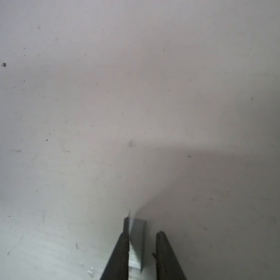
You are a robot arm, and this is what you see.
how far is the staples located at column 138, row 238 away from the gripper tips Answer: That's about 0.3 inches.
